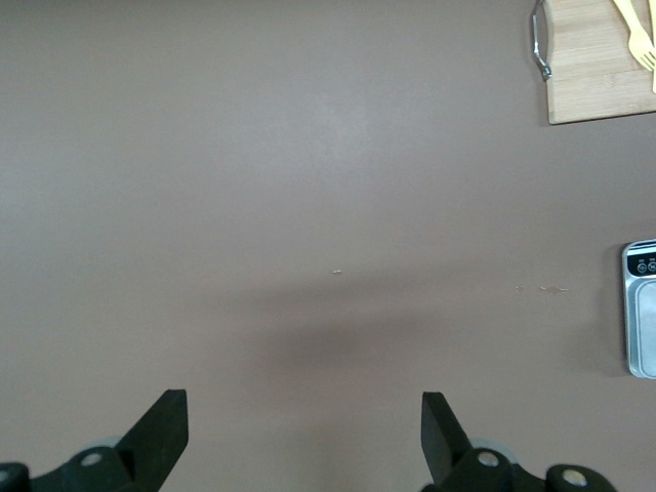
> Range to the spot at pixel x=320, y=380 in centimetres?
60.6cm
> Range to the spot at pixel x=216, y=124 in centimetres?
55.6cm
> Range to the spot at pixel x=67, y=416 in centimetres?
62.4cm
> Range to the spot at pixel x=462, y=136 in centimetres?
55.1cm
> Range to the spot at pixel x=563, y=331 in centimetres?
58.6cm
